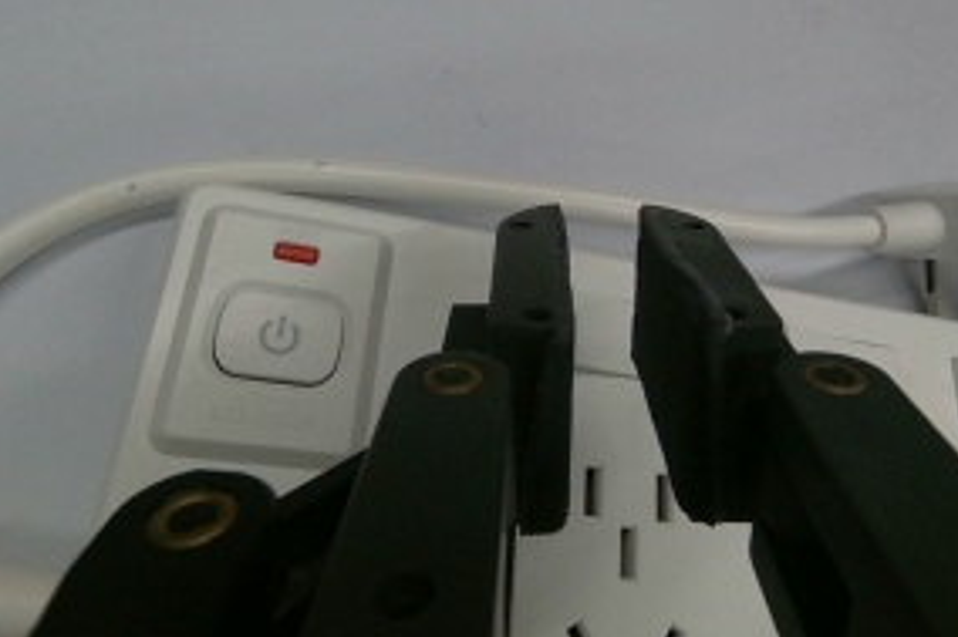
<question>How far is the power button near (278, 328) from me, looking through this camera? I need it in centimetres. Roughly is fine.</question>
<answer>Roughly 11 centimetres.</answer>
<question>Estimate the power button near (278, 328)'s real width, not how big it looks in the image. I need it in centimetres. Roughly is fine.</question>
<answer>Roughly 2 centimetres.</answer>
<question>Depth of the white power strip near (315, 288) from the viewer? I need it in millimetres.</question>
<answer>Roughly 114 millimetres.</answer>
